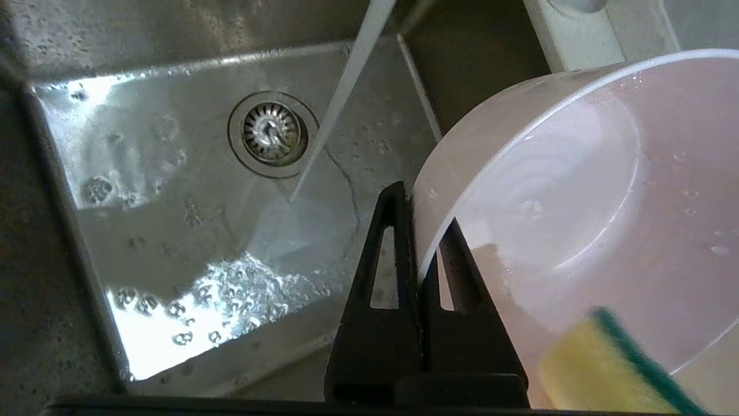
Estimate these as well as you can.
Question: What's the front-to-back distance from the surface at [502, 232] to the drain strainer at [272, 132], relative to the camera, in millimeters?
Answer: About 313 millimetres

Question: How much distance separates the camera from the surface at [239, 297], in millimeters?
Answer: About 435 millimetres

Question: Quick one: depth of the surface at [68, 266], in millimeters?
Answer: About 354 millimetres

